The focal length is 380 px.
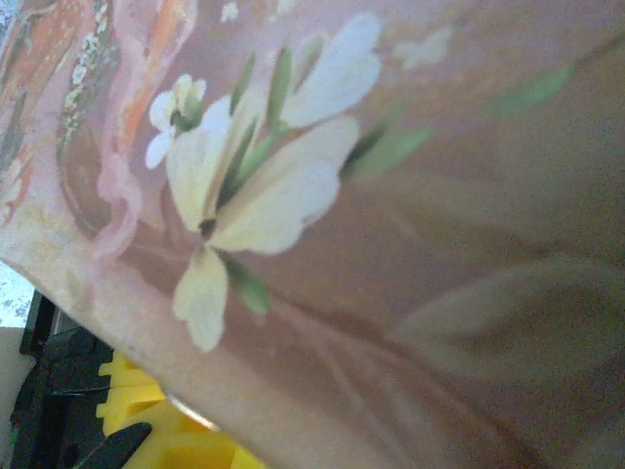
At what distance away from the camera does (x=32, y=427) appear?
0.363ft

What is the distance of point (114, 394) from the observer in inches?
4.30

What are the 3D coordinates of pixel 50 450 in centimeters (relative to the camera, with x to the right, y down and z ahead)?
(-7.7, 6.3, 11.0)

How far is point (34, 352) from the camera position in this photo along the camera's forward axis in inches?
4.78

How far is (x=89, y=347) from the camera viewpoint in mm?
117

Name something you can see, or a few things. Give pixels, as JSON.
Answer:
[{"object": "flowered lid", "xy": [391, 196]}]

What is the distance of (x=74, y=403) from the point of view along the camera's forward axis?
11.5cm

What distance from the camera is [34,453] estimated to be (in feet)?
0.353

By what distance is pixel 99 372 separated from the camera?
0.367 feet

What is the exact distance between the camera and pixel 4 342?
0.374 ft
